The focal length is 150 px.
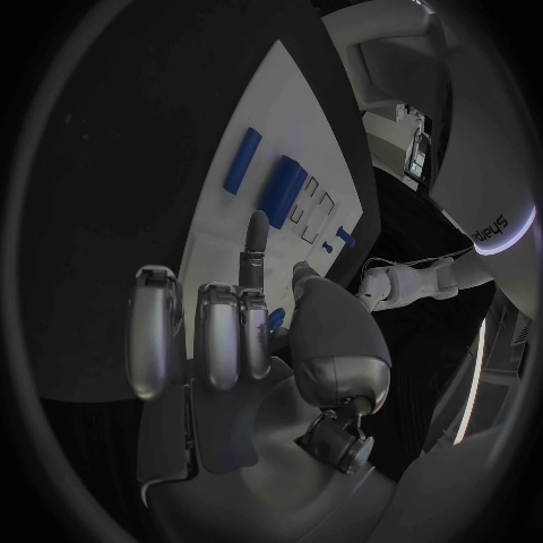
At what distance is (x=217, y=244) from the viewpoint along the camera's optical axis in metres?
0.161

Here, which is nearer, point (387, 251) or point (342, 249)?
point (342, 249)

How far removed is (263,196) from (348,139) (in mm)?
176

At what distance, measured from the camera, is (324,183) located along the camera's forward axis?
0.213 metres

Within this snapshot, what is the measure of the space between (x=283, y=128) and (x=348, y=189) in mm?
194

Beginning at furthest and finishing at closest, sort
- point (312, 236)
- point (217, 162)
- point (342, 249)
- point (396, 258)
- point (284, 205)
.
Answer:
1. point (396, 258)
2. point (342, 249)
3. point (312, 236)
4. point (284, 205)
5. point (217, 162)

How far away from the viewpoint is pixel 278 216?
15.6 centimetres

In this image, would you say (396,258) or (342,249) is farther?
(396,258)

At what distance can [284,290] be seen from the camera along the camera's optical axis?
0.316 metres

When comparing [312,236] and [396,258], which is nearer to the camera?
[312,236]

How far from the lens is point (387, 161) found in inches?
39.13

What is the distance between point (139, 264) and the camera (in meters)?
0.123

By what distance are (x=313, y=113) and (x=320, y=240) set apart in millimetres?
187

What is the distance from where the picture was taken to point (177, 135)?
0.297 feet

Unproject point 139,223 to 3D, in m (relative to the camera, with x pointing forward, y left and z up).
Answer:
(0.106, 0.117, 0.034)

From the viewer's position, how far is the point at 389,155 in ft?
3.075

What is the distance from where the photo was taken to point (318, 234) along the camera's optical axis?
0.273m

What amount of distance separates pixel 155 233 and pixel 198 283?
64mm

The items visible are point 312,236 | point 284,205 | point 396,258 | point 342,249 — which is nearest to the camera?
point 284,205

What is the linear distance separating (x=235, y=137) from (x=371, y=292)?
47.3 centimetres

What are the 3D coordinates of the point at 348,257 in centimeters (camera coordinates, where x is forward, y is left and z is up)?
(48.1, -28.2, 3.6)

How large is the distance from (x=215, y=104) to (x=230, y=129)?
0.022 metres

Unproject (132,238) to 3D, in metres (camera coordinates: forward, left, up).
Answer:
(0.108, 0.127, 0.024)
